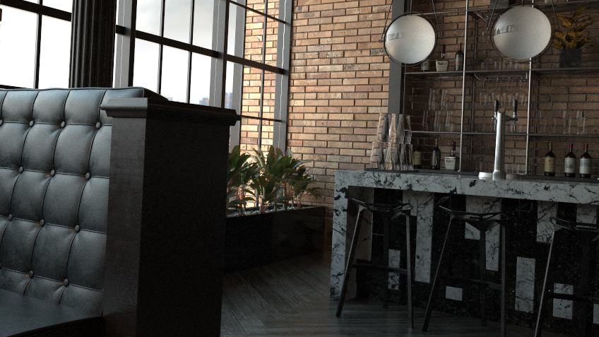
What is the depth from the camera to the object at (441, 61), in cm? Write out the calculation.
Edges: (442, 44), (442, 71)
True size across the line of sight ~ 26.3 cm
Size in the image = 71 - 44 = 27 px
Focal length ~ 630 px
Distance from the camera = focal length * true size / size in the image = 630 * 26.3 / 27 = 613.7 cm
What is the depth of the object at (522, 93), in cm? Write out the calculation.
Edges: (522, 82), (522, 105)
True size across the line of sight ~ 20.7 cm
Size in the image = 105 - 82 = 23 px
Distance from the camera = focal length * true size / size in the image = 630 * 20.7 / 23 = 567.0 cm
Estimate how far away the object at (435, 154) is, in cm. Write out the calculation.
Edges: (436, 138), (435, 169)
True size across the line of sight ~ 29.8 cm
Size in the image = sqrt((436 - 435)**2 + (169 - 138)**2) = 31 px
Distance from the camera = focal length * true size / size in the image = 630 * 29.8 / 31 = 605.6 cm
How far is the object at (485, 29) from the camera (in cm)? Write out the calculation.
Edges: (485, 18), (484, 43)
True size across the line of sight ~ 23.0 cm
Size in the image = sqrt((485 - 484)**2 + (43 - 18)**2) = 25 px
Distance from the camera = focal length * true size / size in the image = 630 * 23.0 / 25 = 579.6 cm
